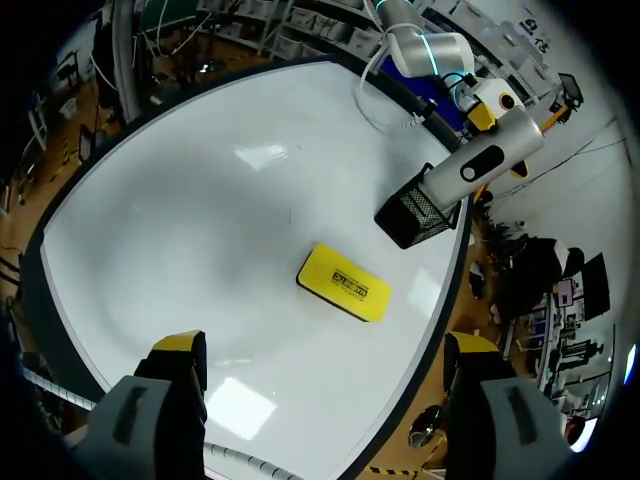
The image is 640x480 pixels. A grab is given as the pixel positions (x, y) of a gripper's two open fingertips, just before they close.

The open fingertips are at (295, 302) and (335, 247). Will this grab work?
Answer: Yes

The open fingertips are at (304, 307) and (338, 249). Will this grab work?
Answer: Yes

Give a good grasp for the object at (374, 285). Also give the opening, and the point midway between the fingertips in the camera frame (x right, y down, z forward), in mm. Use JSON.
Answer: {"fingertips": [[318, 314], [345, 254]], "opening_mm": 82, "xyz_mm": [9, 45, 243]}

